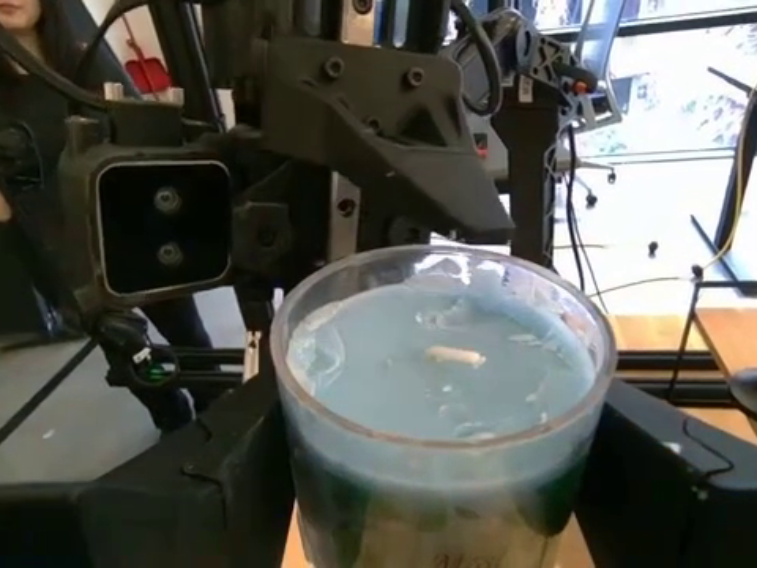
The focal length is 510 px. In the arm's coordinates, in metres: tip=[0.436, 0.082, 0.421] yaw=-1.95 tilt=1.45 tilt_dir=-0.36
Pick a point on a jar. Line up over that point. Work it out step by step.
Jar: pixel (445, 379)
Where the gripper would land: (432, 371)
Gap right in the image: about 0.001 m
Gap up in the image: about -0.027 m
Image right, in the arm's axes = (cos(yaw), sin(yaw)) = (cos(-1.95), sin(-1.95)) = (-0.370, -0.929)
Image up, in the arm's axes = (-sin(yaw), cos(yaw)) = (0.929, -0.370)
Move = gap right * image right + gap up * image up = 0.001 * (-0.370, -0.929) + (-0.027) * (0.929, -0.370) = (-0.025, 0.009) m
New position = tip + move = (0.436, 0.082) + (-0.025, 0.009) = (0.411, 0.091) m
Distance to move = sqrt((-0.025)^2 + 0.009^2) = 0.027 m
Lined up already (within 0.02 m)? 0.027 >= 0.02, so no
